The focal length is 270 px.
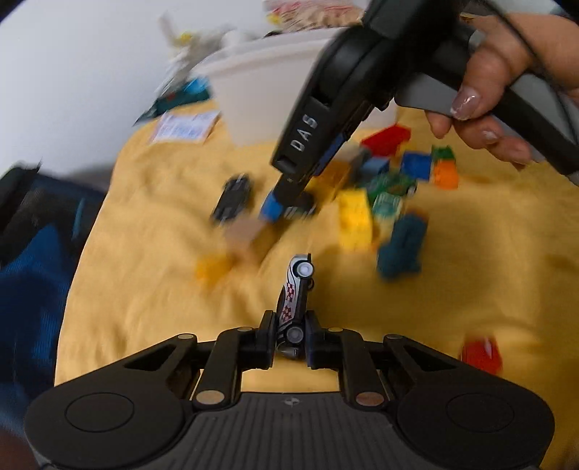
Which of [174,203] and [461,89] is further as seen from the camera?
[174,203]

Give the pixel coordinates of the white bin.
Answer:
(261, 98)

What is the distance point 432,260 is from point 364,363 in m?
0.14

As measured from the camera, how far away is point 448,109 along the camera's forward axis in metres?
0.11

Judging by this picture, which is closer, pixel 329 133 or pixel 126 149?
pixel 329 133

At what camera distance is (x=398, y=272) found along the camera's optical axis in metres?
0.17

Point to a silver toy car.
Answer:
[295,300]

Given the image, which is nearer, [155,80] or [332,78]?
[332,78]

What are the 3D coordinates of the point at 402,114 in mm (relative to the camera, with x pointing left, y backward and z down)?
(-175, -349, -223)

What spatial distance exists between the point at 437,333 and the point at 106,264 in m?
0.30

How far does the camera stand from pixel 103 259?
243 mm

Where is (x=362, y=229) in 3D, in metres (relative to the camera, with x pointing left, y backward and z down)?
(-0.053, -0.191, -0.021)

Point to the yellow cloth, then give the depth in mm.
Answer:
(145, 289), 204 mm

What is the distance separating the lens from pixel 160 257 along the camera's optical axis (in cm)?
22.6

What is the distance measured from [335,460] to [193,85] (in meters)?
0.40

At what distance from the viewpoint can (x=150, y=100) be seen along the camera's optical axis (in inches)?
24.20

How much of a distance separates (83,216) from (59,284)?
1.119ft

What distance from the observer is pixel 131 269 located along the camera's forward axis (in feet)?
0.74

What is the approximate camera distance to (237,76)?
263 mm

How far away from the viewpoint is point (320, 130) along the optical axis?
11.1 cm
